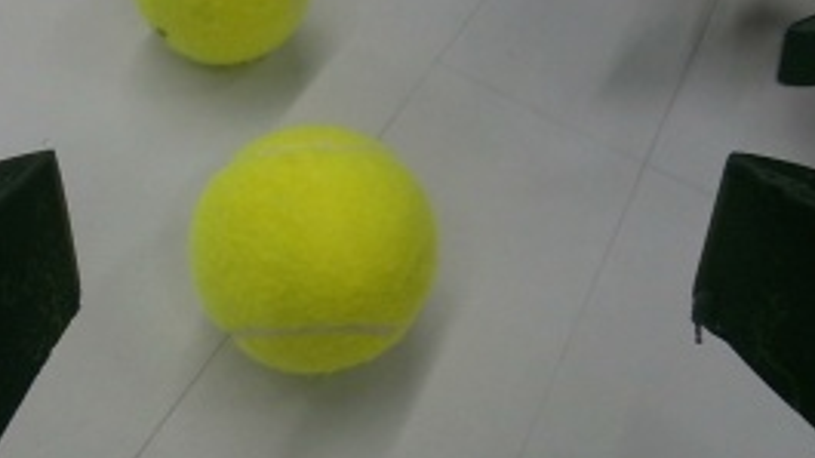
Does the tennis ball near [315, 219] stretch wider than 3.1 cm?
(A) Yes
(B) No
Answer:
A
